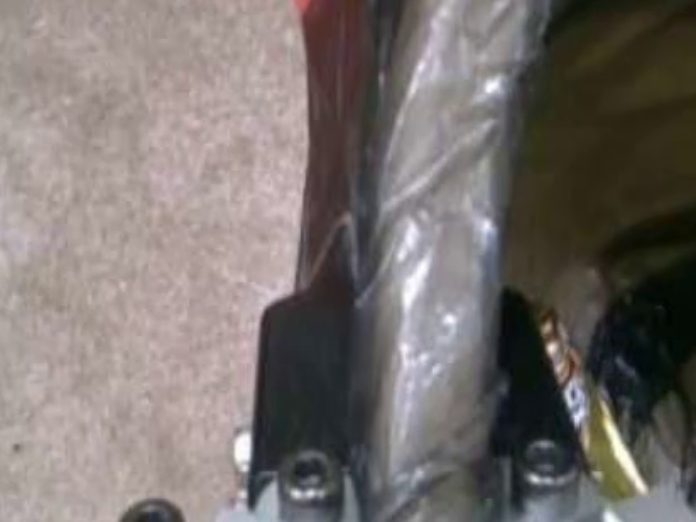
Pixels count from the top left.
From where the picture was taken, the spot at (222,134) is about 603 millimetres away.
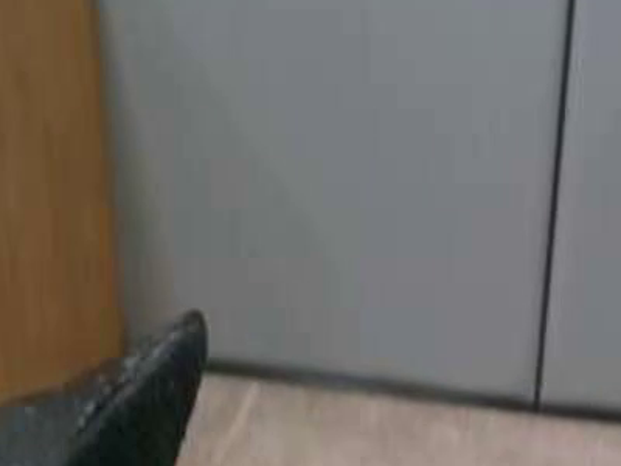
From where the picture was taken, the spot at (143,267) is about 1052 millimetres away.
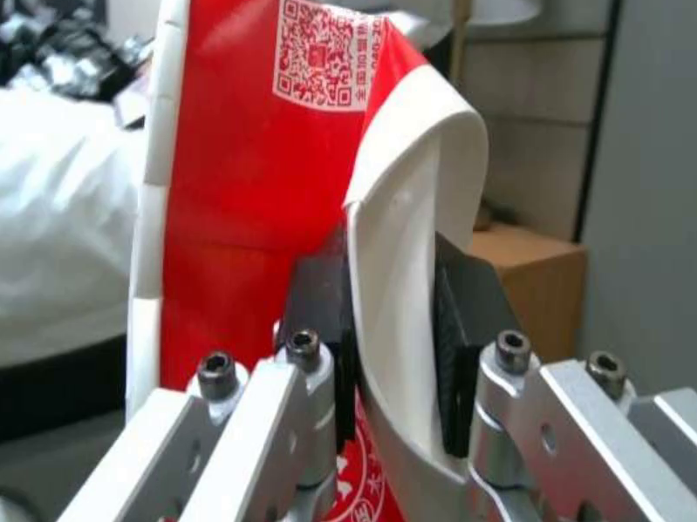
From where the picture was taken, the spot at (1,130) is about 517 millimetres away.
